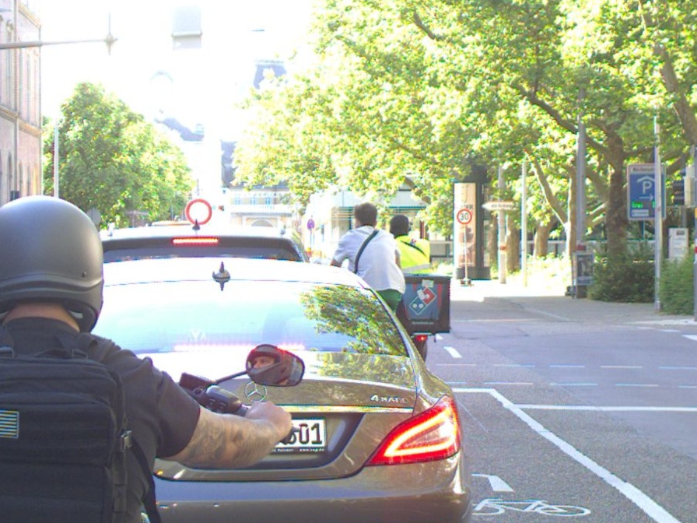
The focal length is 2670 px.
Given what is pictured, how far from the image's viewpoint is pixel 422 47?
254 feet

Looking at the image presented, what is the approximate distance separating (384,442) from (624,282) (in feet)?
204

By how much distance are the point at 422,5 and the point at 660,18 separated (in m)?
20.1

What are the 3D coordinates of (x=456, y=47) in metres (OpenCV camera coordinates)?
(3.05, -6.01, 75.63)

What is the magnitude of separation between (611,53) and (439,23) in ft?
59.3

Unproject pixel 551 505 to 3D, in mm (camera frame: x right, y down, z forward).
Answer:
(1175, 1399, 15431)

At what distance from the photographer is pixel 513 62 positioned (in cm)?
7156

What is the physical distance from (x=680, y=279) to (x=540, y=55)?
13.2 m

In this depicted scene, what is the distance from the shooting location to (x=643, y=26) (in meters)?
56.7

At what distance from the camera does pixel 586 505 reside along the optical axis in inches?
611

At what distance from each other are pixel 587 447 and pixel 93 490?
50.7ft

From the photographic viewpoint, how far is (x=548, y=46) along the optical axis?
6964 cm

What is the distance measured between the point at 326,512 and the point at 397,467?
1.06ft

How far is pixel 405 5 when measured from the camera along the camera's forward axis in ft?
251

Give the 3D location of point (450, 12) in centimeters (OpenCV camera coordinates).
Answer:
(290, -706, 7624)

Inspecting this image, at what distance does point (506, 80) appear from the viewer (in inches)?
2855

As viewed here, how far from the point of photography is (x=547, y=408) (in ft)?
81.2

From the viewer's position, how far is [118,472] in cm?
482
